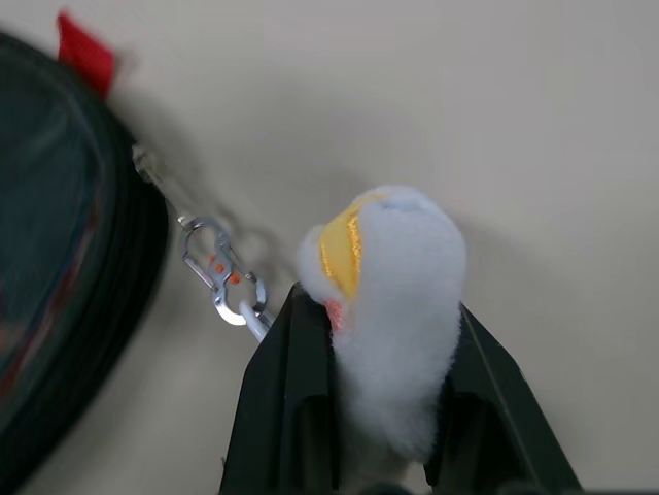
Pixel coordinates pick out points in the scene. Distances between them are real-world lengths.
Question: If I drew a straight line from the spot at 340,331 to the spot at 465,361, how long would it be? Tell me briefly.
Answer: ~2.0 cm

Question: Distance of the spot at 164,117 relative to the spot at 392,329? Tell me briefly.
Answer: Approximately 11.4 cm.

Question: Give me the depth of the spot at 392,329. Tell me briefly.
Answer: Approximately 6.4 cm.

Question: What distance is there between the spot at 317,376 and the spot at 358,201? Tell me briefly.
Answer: That's roughly 3.7 cm.

